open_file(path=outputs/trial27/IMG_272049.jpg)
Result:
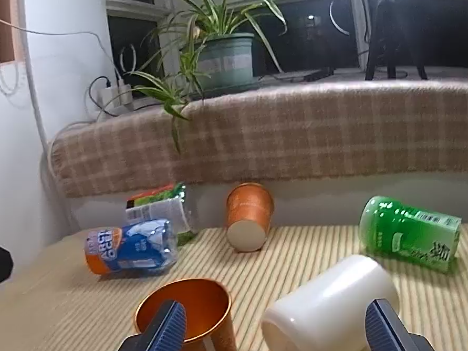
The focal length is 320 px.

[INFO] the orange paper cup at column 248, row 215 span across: 6 cm
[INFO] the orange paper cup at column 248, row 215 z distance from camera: 41 cm
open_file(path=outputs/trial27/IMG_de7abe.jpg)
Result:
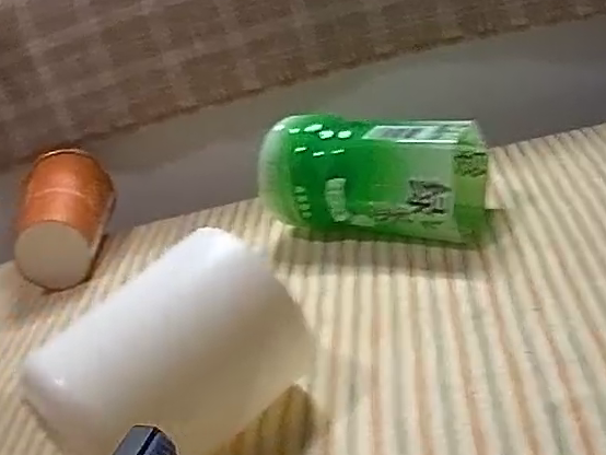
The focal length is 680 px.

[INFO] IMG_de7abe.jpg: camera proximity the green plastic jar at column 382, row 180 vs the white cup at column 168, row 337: The white cup
